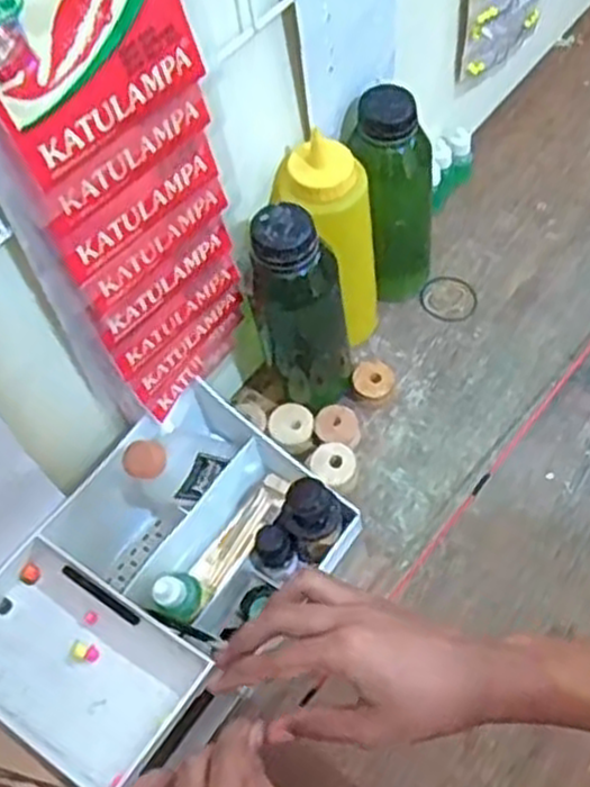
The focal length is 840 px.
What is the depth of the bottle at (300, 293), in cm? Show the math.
Edges: (282, 202), (314, 411)
Real span ≈ 15.1 cm
Apparent span = √((314 - 282)² + (411 - 202)²) = 211 px
Distance from the camera = focal length × real span / apparent span = 840 × 15.1 / 211 = 60.1 cm
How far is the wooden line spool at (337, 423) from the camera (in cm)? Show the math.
Edges: (314, 426), (360, 426)
Real span ≈ 3.6 cm
Apparent span = 360 - 314 = 46 px
Distance from the camera = focal length × real span / apparent span = 840 × 3.6 / 46 = 65.7 cm
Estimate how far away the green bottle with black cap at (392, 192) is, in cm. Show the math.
Edges: (373, 86), (418, 292)
Real span ≈ 16.4 cm
Apparent span = √((418 - 373)² + (292 - 86)²) = 211 px
Distance from the camera = focal length × real span / apparent span = 840 × 16.4 / 211 = 65.3 cm
